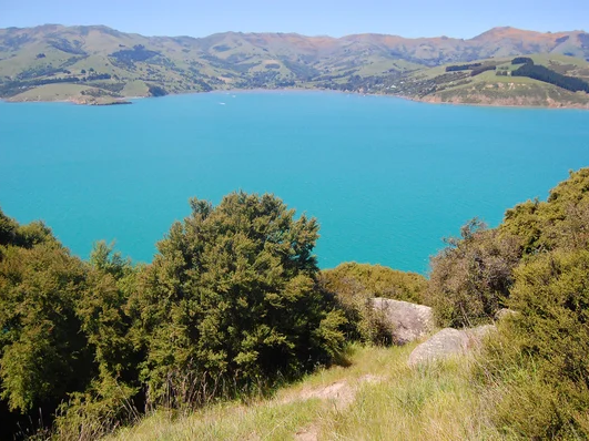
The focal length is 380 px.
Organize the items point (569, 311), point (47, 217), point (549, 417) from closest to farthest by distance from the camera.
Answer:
point (549, 417), point (569, 311), point (47, 217)

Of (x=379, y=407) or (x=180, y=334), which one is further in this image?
(x=180, y=334)

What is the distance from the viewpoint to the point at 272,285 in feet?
55.9

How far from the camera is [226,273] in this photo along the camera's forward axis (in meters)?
16.7

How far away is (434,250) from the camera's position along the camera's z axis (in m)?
48.0

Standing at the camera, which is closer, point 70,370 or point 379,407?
point 379,407

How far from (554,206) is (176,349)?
2507 cm

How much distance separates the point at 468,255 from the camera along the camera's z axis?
1947 centimetres

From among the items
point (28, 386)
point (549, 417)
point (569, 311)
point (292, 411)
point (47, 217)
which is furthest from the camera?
point (47, 217)

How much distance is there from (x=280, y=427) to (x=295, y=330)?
10845 millimetres

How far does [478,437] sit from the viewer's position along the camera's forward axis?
4.66 metres

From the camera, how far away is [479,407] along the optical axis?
17.7 feet

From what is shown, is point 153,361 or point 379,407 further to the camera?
point 153,361

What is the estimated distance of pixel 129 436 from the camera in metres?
7.77

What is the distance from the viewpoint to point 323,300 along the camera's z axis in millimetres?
19890

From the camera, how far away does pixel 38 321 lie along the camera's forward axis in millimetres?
15371

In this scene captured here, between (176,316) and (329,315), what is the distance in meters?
6.91

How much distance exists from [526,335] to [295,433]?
4.33m

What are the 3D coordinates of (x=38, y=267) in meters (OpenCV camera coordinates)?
(-11.78, 2.18, 17.54)

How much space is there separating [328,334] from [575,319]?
11956 millimetres

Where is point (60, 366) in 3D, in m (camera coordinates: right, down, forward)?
(-9.50, 5.93, 15.47)

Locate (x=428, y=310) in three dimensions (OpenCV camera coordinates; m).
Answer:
(7.20, 4.86, 20.24)

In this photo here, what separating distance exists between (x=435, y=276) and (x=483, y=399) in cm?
1698
